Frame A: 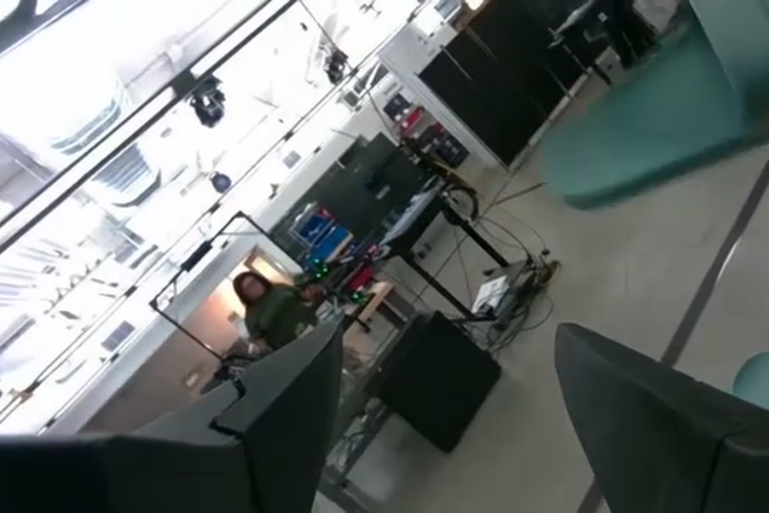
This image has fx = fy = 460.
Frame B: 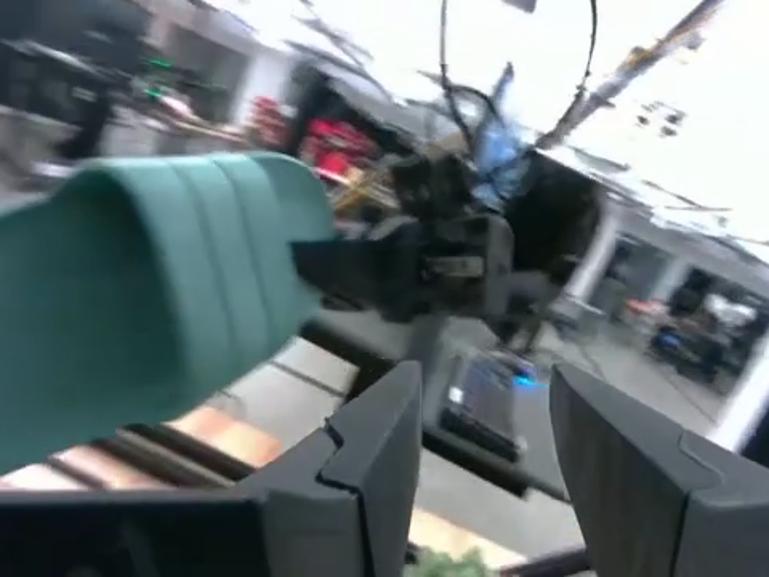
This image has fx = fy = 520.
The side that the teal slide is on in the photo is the left.
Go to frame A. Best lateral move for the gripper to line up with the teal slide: right.
